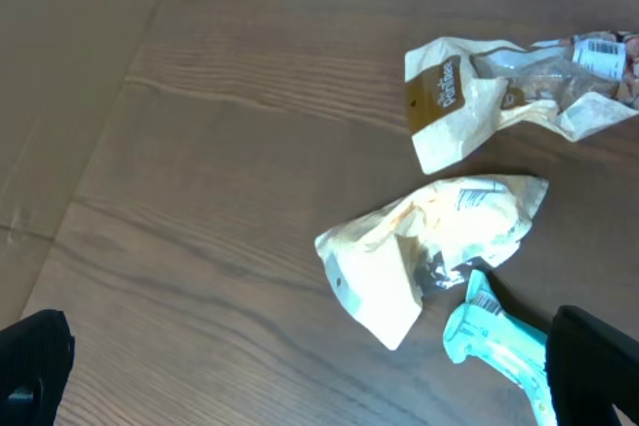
1. Figure out whether the cream packet @ [571, 84] lies left or right of the hand. Tell me briefly.
My answer: right.
2. Along the line the hand is pointing, how far ahead of the fingertips does the cream packet @ [571, 84] lie (centimeters)? Tell me briefly.
Around 30.3 centimetres to go.
